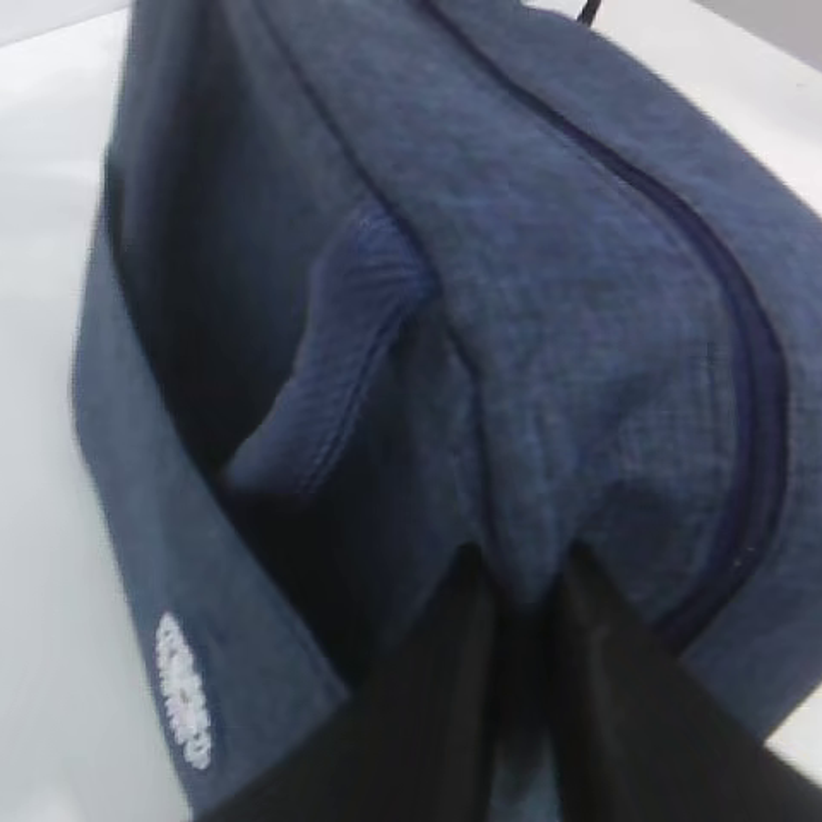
From fingertips to the zipper near (738, 548), what's the distance?
approximately 1.3 inches
